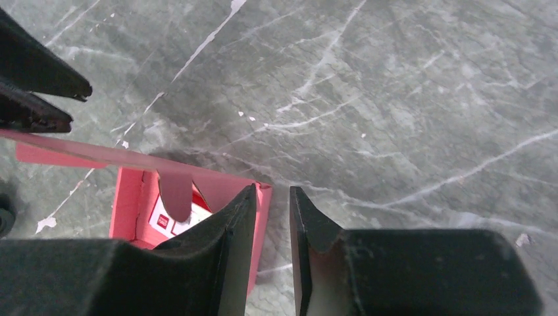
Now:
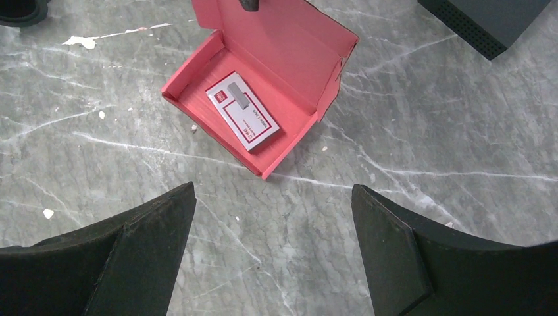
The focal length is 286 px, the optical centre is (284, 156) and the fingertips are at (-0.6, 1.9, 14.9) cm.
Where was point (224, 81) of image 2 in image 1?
[158, 204]
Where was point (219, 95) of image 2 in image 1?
[161, 221]
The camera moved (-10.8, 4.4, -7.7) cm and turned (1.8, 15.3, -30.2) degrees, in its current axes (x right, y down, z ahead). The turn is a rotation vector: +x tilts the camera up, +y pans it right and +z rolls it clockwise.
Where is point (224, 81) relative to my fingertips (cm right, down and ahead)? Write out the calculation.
In image 1: (158, 204)
Lens distortion: small
With the camera's turn undone = (158, 204) rotated by (-1.8, -15.3, 30.2) degrees = (43, 117)
Shift in x = 43 - 224 = -181 px
Pixels from centre = 43 - 284 = -241 px
Depth = (focal length · move right - pixels from centre · move ahead) / shift = (286 · (-10.8) - (-241) · (-7.7)) / (-181) = (-3088.8 - 1855.7) / (-181) = -4944.5 / (-181) = 27.3 cm
Right of the camera = (x - centre x) · depth / focal length = (224 - 284) · 27.3 / 286 = -5.7 cm
Down from the camera = (y - centre y) · depth / focal length = (81 - 156) · 27.3 / 286 = -7.2 cm
From the fingertips = (right, down, depth) - fingertips = (-5.7, -7.2, 27.3) - (-0.6, 1.9, 14.9) = (-5.1, -9.1, 12.4) cm
Would the fingertips close on that exact spot? no
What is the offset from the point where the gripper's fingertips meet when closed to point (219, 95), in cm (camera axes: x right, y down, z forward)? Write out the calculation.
In image 1: (161, 221)
Lens distortion: small
With the camera's turn undone = (161, 221) rotated by (-1.8, -15.3, 30.2) degrees = (35, 136)
Shift in x = 35 - 219 = -184 px
Pixels from centre = 35 - 284 = -249 px
Depth = (focal length · move right - pixels from centre · move ahead) / shift = (286 · (-10.8) - (-249) · (-7.7)) / (-184) = (-3088.8 - 1917.3) / (-184) = -5006.1 / (-184) = 27.2 cm
Right of the camera = (x - centre x) · depth / focal length = (219 - 284) · 27.2 / 286 = -6.2 cm
Down from the camera = (y - centre y) · depth / focal length = (95 - 156) · 27.2 / 286 = -5.8 cm
From the fingertips = (right, down, depth) - fingertips = (-6.2, -5.8, 27.2) - (-0.6, 1.9, 14.9) = (-5.6, -7.7, 12.3) cm
Would the fingertips close on that exact spot? no
